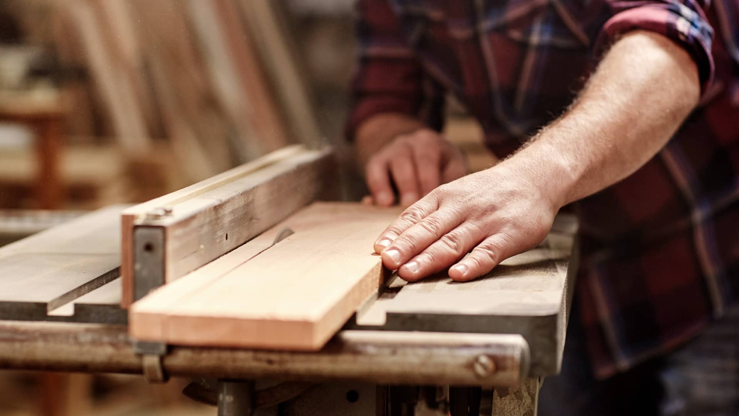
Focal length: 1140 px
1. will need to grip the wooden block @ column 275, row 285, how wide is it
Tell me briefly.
It's about 0.4ft across.
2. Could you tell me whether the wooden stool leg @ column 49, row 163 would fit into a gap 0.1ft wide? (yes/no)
no
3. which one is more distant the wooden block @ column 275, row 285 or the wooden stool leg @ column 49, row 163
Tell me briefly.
I'd go with the wooden stool leg.
